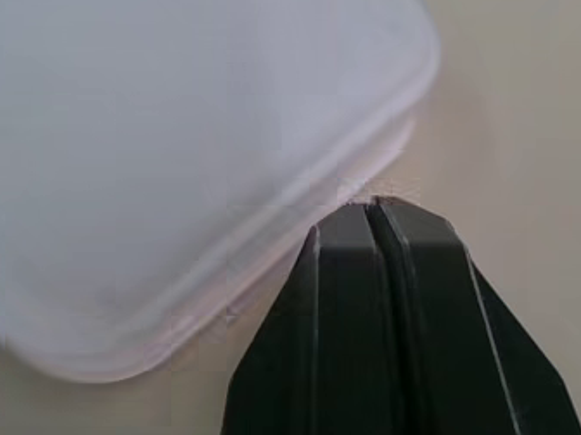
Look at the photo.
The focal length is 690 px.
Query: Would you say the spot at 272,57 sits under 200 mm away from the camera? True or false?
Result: true
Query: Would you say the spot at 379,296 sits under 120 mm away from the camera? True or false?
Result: true
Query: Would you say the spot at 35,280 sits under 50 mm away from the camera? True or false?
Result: false
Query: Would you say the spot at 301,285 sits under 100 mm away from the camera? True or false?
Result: true
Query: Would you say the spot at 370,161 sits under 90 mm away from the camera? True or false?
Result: false
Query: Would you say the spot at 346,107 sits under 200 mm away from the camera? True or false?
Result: true
